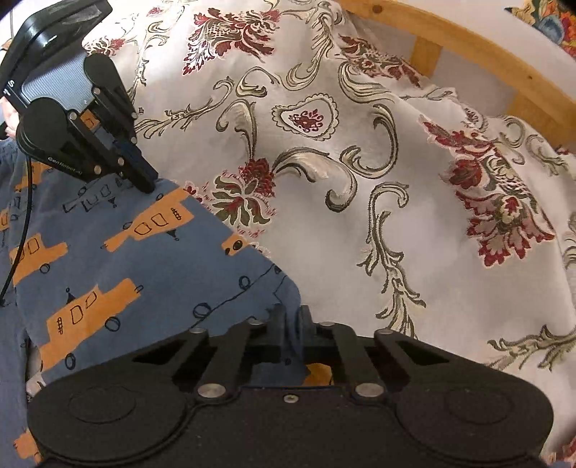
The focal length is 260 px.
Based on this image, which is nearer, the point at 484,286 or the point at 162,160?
the point at 484,286

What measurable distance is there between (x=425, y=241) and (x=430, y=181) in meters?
0.046

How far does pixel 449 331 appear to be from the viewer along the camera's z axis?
15.2 cm

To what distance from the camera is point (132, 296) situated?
0.148m

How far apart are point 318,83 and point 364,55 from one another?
0.173 meters

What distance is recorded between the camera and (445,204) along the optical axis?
0.175m

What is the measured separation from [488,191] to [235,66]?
0.279 metres

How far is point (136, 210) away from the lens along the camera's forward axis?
7.94 inches

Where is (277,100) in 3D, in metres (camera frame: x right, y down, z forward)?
(-0.014, -0.148, 0.241)

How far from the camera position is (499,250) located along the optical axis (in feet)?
0.492

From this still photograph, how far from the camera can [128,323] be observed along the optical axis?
0.429 feet

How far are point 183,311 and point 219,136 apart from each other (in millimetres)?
177

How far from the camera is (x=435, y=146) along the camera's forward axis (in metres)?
0.176

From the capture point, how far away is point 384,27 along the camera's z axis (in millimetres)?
337

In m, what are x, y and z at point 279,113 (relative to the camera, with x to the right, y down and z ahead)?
(-0.011, -0.127, 0.232)

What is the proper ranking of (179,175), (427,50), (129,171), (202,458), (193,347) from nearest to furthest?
(202,458) → (193,347) → (129,171) → (179,175) → (427,50)

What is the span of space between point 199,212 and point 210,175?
4.4 centimetres

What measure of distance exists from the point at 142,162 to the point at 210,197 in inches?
3.17

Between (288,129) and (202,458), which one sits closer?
(202,458)

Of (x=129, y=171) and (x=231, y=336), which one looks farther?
(x=129, y=171)

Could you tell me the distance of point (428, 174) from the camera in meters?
0.182

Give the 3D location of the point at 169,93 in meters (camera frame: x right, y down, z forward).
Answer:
(-0.155, -0.196, 0.275)

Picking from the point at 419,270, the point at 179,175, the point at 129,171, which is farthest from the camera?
the point at 179,175
